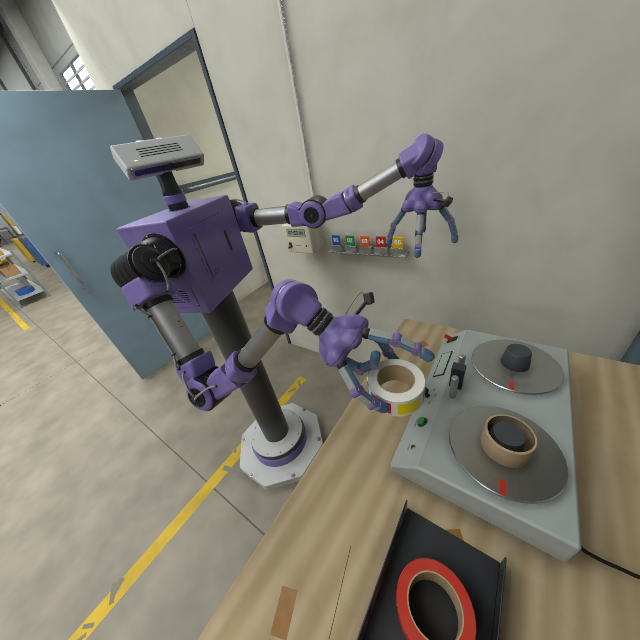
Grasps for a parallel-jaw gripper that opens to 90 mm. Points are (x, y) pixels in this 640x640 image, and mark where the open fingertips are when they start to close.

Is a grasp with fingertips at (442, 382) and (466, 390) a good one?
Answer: Yes

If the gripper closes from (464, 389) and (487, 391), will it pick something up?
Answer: No

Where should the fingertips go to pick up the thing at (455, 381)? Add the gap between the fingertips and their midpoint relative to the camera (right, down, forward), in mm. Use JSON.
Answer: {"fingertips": [[443, 385], [464, 387]], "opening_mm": 45, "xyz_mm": [324, 161, 634]}

